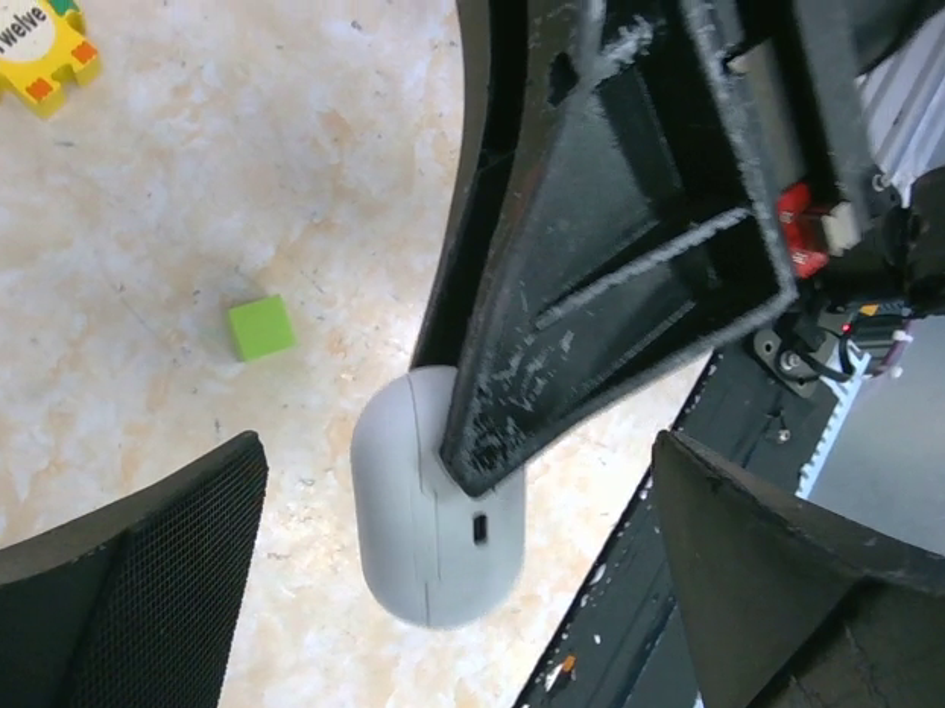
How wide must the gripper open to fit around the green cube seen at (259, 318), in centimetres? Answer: Around 2.7 cm across.
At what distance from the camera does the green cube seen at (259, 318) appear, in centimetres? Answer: 30.2 cm or so.
